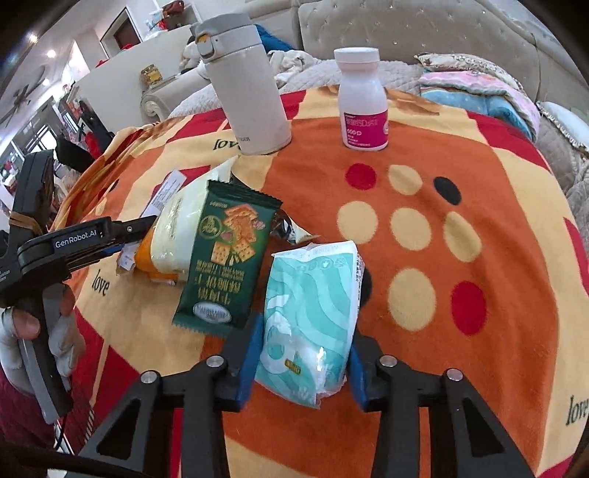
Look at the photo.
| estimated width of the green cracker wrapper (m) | 0.04 |
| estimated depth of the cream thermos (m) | 0.17 |
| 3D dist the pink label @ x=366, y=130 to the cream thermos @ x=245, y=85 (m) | 0.13 |
